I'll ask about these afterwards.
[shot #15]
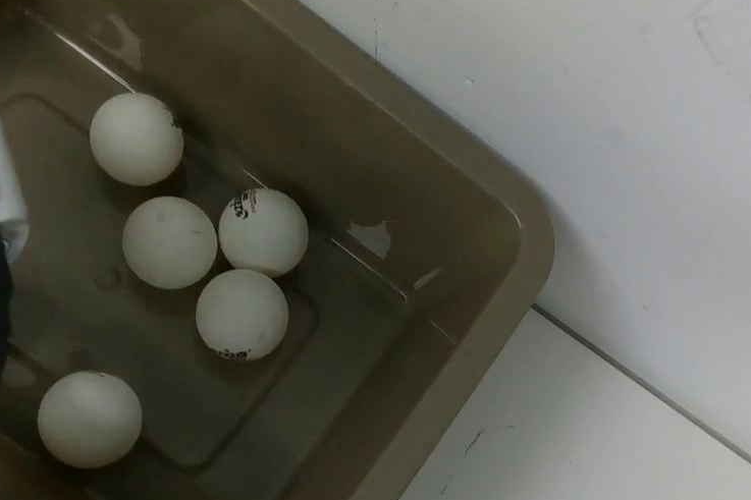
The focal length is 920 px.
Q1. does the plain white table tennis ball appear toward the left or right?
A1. left

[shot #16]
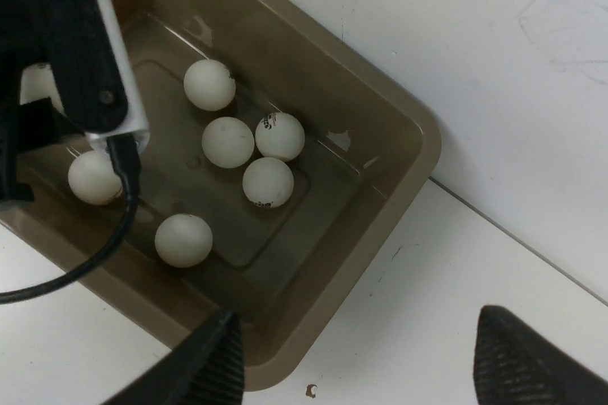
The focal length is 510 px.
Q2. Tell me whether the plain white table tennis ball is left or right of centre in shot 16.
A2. left

